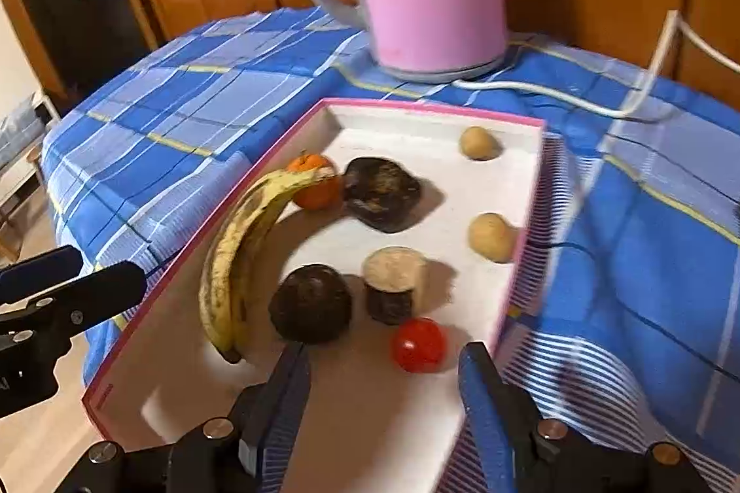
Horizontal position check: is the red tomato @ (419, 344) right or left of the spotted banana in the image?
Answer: Right
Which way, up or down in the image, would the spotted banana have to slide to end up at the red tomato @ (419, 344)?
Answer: Down
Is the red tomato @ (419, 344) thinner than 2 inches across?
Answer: Yep
